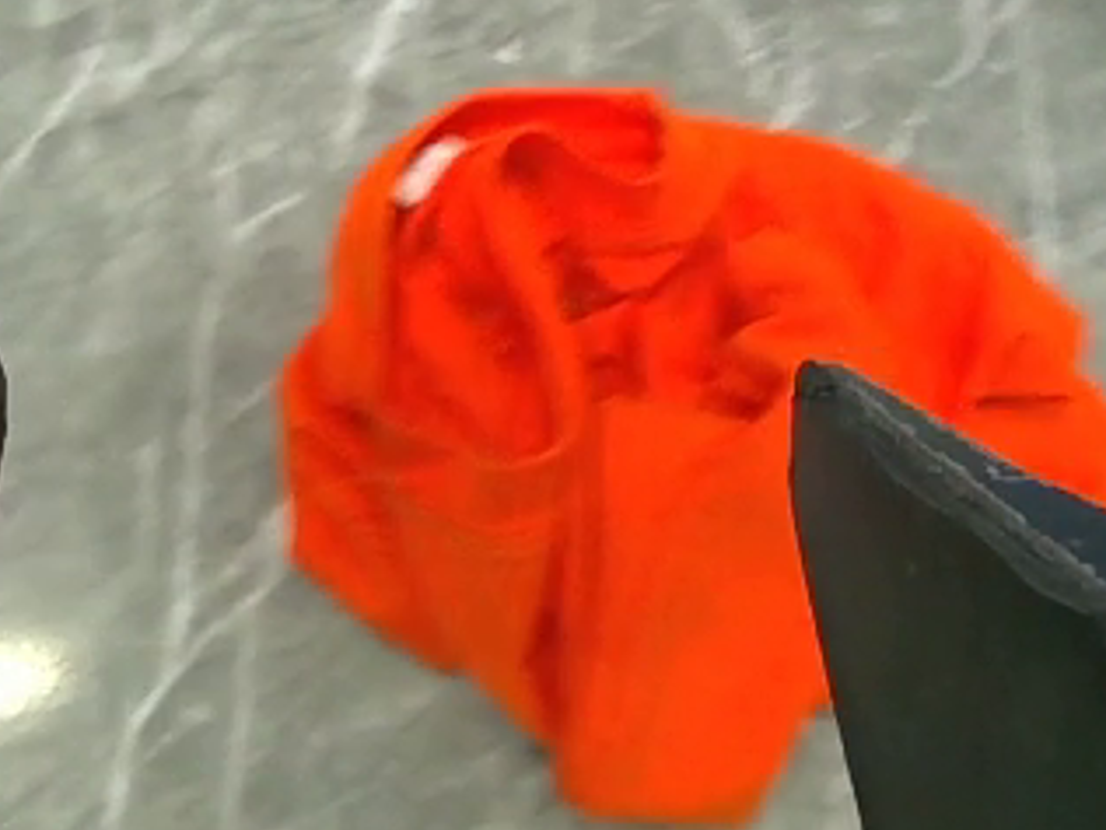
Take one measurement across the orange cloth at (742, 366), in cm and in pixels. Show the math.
Real size ≈ 21.9 cm
Edge pixels: (365, 618), (970, 214)
Size in pixels = √((970 - 365)² + (618 - 214)²) = 727 px
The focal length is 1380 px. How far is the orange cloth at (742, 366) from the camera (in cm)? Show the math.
Distance = focal length · real size / size in pixels = 1380 · 21.9 / 727 = 41.6 cm
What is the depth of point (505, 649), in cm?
34.6
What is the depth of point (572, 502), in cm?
34.8
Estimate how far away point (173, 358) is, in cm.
41.3
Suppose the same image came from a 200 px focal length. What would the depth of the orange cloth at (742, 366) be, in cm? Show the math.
Distance = focal length · real size / size in pixels = 200 · 21.9 / 727 = 6.0 cm
